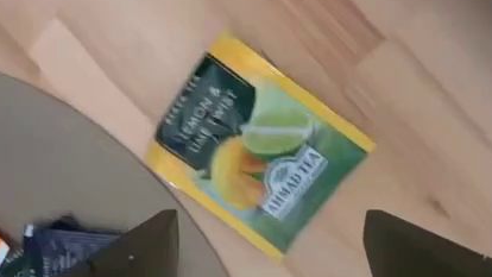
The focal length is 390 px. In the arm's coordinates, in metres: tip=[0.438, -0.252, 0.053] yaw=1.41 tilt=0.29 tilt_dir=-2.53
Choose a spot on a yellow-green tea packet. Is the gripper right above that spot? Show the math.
Yellow-green tea packet: pixel (260, 167)
Where the gripper would land: (290, 187)
Error right in the image ≈ -0.011 m
Error up in the image ≈ 0.008 m
Image right, in the arm's axes = (cos(yaw), sin(yaw)) = (cos(1.41), sin(1.41)) = (0.160, 0.987)
Image up, in the arm's axes = (-sin(yaw), cos(yaw)) = (-0.987, 0.160)
Move = error right × image right + error up × image up = -0.011 × (0.160, 0.987) + 0.008 × (-0.987, 0.160) = (-0.010, -0.010) m
New position = tip + move = (0.438, -0.252) + (-0.010, -0.010) = (0.428, -0.262) m
Distance to move = √((-0.010)² + (-0.010)²) = 0.014 m
Lined up (within 0.02 m)? 0.014 < 0.02, so yes
